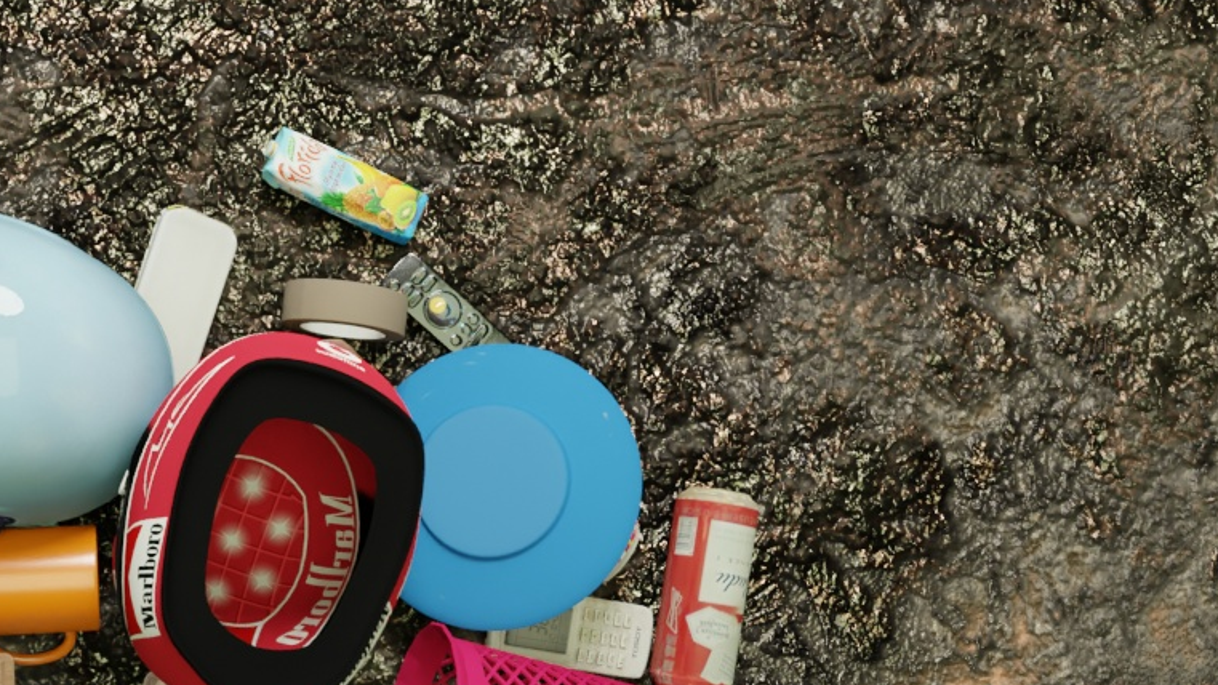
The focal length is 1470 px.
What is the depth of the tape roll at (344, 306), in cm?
110.5
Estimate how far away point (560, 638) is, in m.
1.17
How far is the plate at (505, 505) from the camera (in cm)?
111.7
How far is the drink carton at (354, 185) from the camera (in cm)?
113.0
